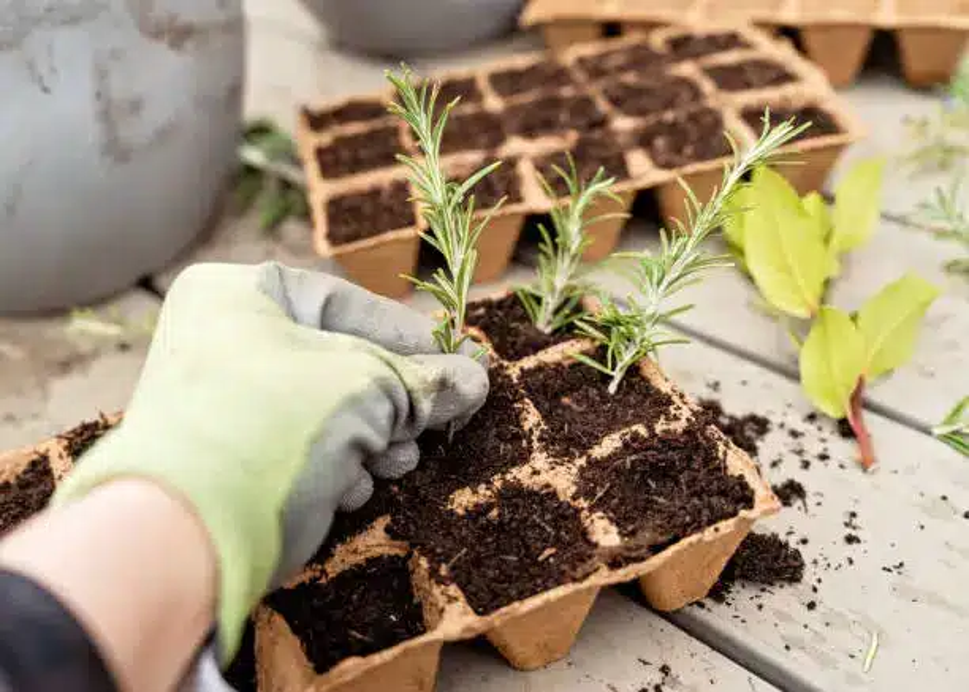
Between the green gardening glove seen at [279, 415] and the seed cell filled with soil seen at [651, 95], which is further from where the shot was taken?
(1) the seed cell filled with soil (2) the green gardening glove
1
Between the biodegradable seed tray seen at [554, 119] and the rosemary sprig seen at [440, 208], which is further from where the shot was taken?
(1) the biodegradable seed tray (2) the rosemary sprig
1
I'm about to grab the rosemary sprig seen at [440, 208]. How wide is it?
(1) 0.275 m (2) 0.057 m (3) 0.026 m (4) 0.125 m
3
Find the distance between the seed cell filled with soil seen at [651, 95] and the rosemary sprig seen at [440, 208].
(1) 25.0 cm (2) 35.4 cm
1
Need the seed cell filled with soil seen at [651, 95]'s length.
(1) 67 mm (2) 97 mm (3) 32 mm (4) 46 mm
4
